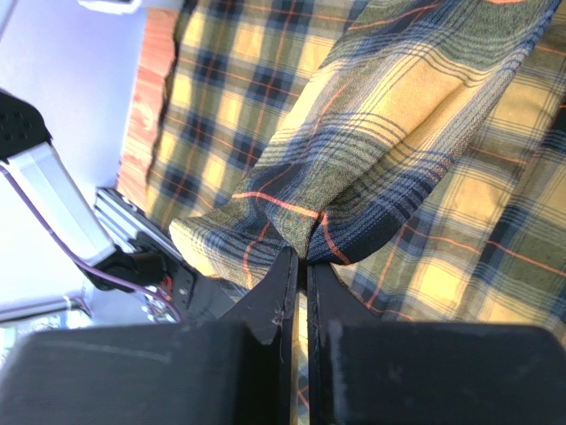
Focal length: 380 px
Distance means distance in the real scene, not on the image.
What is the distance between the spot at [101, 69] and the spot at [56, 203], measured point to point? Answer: 38.5 cm
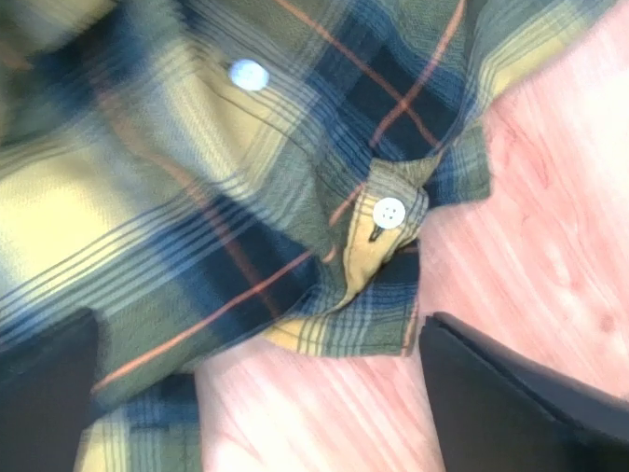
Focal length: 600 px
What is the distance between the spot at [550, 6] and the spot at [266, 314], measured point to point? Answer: 19.7 cm
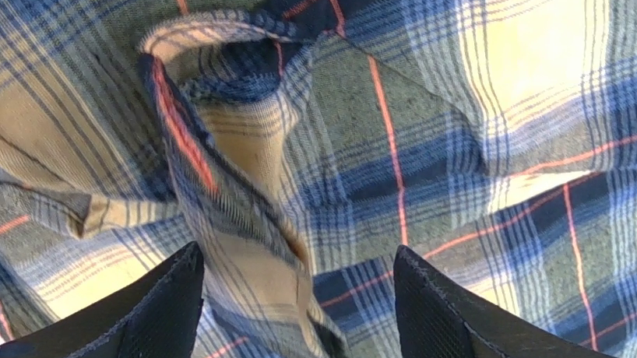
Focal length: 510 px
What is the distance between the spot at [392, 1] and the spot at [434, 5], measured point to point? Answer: 1.5 cm
